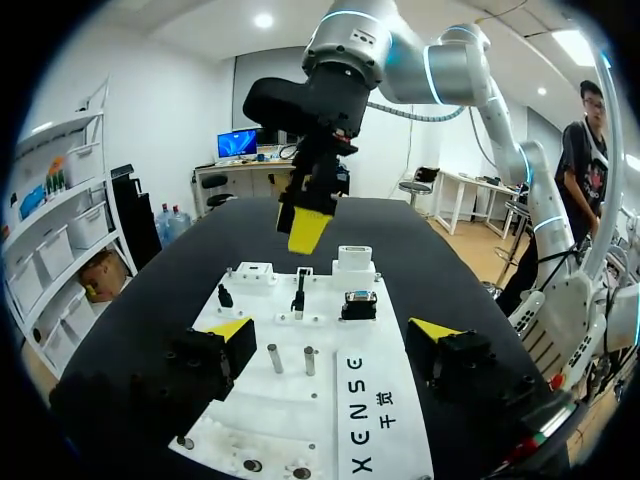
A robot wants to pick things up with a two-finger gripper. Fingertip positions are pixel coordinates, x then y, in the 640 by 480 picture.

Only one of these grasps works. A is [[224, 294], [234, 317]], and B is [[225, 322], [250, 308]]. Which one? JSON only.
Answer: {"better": "A", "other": "misses"}

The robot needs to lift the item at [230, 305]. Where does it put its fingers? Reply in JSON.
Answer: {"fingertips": [[217, 312], [236, 297]]}

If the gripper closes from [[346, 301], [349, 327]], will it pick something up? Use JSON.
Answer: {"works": true}

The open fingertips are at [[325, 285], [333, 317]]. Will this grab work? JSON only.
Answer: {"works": false, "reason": "slips"}

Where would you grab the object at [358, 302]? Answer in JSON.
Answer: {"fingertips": [[328, 306], [388, 321]]}

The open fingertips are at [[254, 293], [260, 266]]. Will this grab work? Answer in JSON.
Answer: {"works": true}

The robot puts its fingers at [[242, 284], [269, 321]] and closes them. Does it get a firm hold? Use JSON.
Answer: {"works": false, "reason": "finger_hits_object"}

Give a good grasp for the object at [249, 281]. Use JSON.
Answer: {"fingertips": [[230, 277], [283, 279]]}

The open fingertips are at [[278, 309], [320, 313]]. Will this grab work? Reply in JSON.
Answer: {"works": true}

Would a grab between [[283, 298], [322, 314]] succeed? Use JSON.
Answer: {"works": true}

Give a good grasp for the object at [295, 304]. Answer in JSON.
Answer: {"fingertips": [[289, 302], [315, 306]]}

